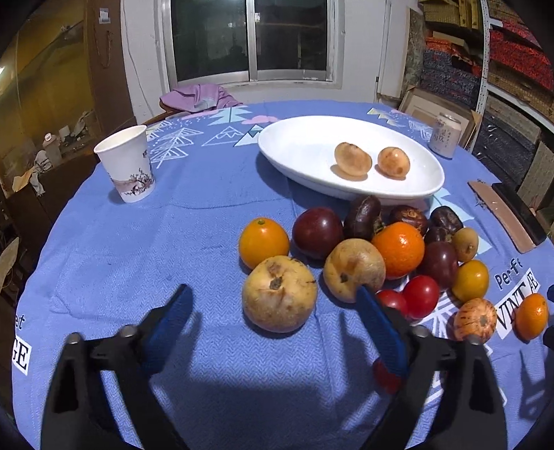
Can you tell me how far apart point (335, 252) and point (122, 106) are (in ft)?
4.59

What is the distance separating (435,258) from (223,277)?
0.529ft

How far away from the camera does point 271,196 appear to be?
230 millimetres

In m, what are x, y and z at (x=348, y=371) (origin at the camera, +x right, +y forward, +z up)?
(0.045, 0.106, -0.089)

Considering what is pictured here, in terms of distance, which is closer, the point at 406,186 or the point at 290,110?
the point at 406,186

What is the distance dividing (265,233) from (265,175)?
13.3 centimetres

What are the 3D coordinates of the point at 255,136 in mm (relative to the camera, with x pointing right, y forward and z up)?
(-38, 365, 159)

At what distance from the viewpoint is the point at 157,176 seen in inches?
10.89

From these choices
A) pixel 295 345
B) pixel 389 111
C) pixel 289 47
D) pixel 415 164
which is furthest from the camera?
pixel 289 47

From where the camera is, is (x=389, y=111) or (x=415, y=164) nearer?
(x=415, y=164)

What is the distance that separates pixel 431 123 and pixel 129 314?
5.219 ft

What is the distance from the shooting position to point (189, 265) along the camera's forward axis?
165mm

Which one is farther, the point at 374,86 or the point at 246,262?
the point at 374,86

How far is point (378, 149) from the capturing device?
0.32 m

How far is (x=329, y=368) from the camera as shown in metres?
0.11

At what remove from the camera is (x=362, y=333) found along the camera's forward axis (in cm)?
12.4

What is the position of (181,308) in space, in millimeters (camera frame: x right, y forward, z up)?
(-45, 91, -39)

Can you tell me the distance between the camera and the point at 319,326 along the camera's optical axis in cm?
13.0

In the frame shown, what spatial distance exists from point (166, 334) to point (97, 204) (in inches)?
10.50

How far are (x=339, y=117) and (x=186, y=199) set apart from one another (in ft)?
0.99

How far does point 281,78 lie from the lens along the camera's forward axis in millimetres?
1225

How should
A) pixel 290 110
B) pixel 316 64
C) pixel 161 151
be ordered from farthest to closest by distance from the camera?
pixel 316 64 → pixel 290 110 → pixel 161 151

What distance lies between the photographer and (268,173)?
0.869 feet
